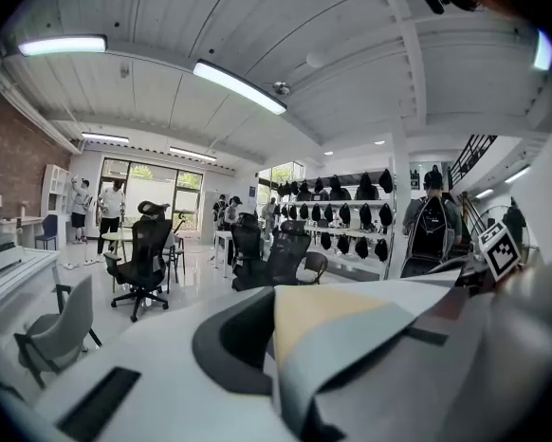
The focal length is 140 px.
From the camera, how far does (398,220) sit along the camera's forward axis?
1684mm

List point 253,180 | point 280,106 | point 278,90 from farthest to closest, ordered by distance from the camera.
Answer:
point 253,180, point 280,106, point 278,90

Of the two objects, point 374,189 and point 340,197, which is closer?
point 374,189

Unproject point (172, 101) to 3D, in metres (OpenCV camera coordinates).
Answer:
(-1.663, -1.925, 1.567)

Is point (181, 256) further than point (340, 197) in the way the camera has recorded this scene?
Yes

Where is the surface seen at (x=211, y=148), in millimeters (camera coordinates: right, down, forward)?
(-1518, -1707, 2952)

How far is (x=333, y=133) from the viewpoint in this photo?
7.983ft

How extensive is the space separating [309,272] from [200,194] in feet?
13.15

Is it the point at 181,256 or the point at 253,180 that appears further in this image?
the point at 253,180

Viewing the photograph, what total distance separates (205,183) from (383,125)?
4692 millimetres

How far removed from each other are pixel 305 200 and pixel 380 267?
157.2cm

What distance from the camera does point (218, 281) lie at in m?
2.15

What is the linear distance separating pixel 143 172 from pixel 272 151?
3.81m

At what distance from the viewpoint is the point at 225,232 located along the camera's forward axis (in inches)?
103.61

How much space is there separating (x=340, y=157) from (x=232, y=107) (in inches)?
249.62

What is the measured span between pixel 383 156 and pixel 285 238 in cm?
668.6

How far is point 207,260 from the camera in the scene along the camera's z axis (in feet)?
9.91

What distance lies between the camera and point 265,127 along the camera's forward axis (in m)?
2.46

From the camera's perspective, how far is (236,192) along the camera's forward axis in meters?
4.87

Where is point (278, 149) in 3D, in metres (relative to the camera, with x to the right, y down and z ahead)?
(0.067, -1.792, 3.343)

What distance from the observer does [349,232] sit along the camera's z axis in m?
1.77

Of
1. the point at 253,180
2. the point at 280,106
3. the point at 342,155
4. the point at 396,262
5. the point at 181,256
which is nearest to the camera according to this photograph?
the point at 280,106

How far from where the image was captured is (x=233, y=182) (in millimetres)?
4794
